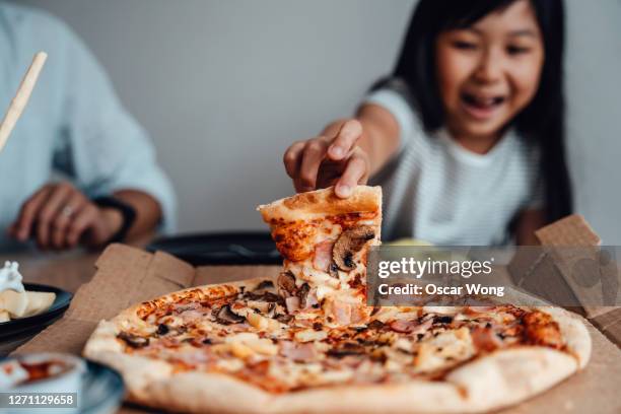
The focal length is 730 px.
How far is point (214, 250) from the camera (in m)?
0.817
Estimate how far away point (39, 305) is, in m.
0.570
